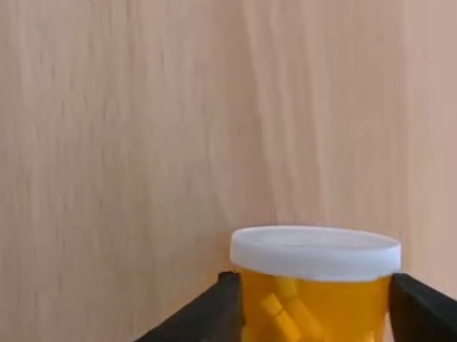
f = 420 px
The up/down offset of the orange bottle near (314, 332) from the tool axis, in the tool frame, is 3 mm down.
